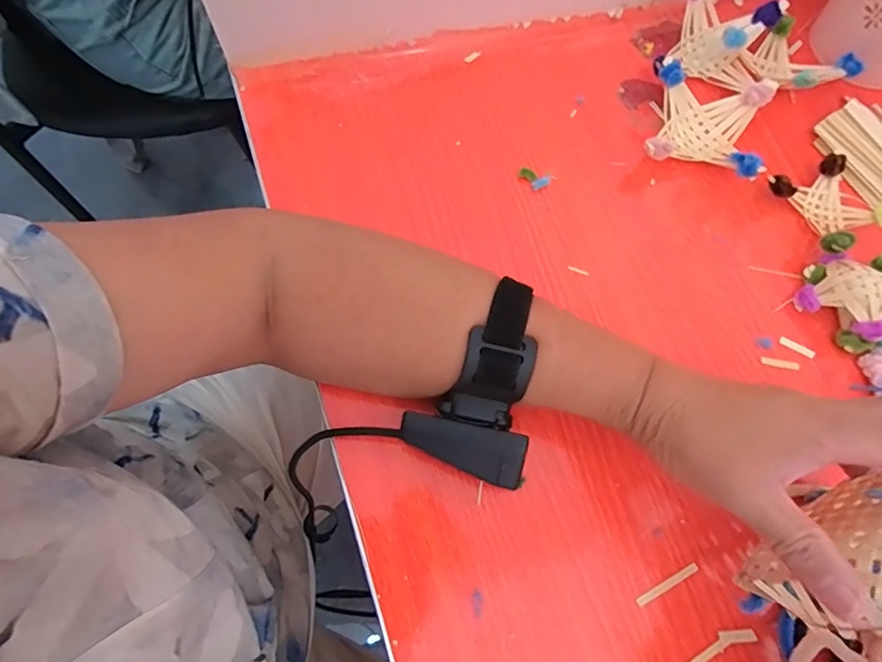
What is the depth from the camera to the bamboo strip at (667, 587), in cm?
26.9
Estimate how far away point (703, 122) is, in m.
0.345
